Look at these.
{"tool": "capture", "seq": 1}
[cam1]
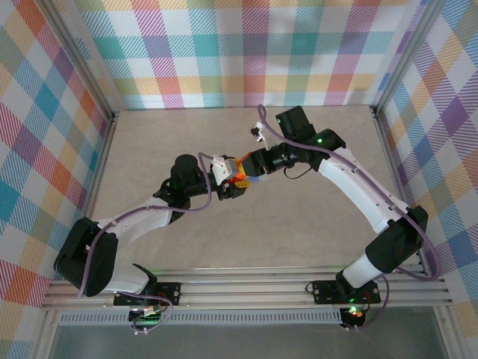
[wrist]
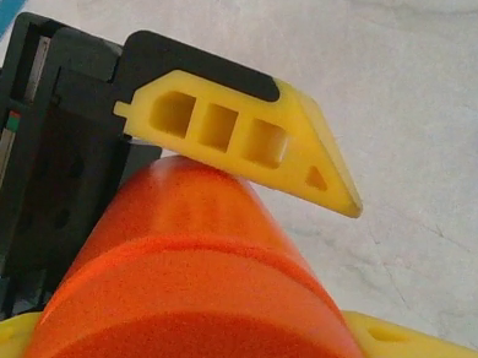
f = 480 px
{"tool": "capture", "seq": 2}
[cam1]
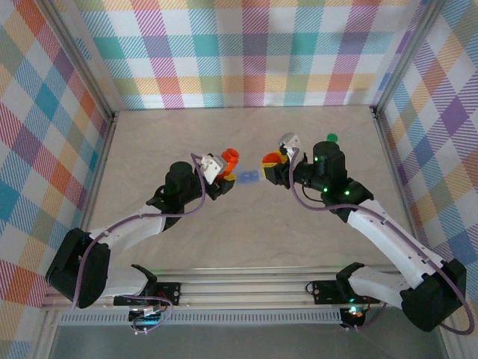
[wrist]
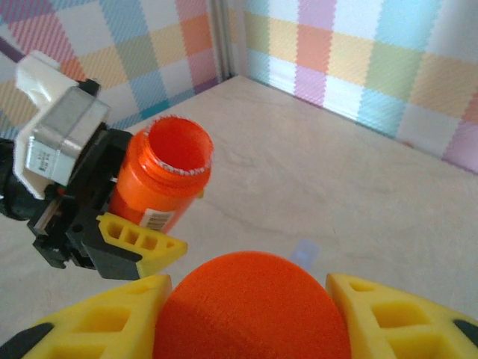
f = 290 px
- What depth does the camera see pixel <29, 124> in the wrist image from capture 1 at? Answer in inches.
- ~4.9in.
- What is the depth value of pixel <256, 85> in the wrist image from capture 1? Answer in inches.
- ~4.5in.
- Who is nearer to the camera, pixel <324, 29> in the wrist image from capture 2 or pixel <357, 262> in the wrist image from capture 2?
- Pixel <357, 262> in the wrist image from capture 2.
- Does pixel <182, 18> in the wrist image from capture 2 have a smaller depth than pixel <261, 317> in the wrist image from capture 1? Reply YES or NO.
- NO.
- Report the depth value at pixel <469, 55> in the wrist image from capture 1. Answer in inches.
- ~13.3in.
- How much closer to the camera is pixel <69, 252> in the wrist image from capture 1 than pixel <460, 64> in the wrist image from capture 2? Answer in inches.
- 11.3in.
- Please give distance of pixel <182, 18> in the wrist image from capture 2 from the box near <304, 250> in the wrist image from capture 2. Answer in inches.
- ~25.0in.
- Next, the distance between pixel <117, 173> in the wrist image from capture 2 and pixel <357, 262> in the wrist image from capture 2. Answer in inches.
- ~12.9in.
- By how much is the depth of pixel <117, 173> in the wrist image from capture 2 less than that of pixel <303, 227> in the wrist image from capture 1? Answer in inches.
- 5.2in.
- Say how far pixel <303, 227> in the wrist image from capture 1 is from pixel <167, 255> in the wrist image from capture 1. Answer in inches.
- ~12.0in.
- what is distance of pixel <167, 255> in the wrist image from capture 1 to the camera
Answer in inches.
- ~2.6in.
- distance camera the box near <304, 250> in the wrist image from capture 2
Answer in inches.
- ~16.4in.
